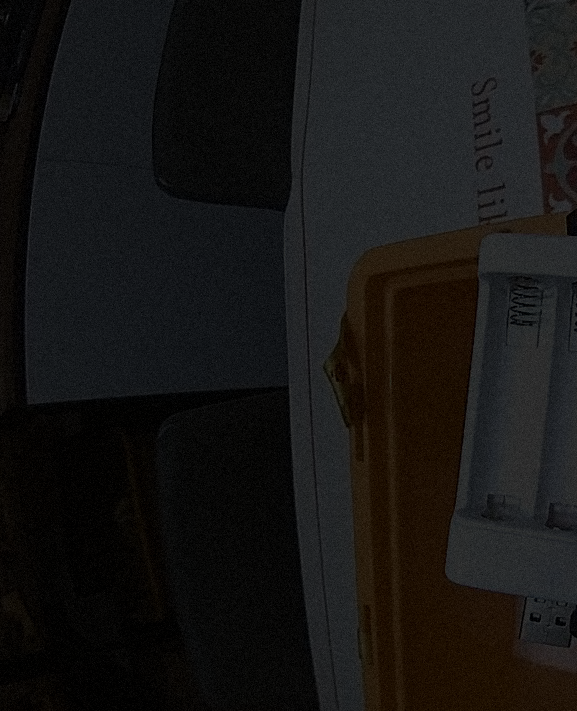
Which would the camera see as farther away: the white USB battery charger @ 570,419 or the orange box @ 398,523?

the orange box

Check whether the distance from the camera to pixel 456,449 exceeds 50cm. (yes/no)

no

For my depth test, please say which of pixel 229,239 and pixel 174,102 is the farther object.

pixel 229,239

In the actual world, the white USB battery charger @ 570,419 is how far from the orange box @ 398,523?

about 19.8cm

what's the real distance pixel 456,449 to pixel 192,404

about 72.9cm

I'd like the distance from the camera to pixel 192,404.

about 98.4cm

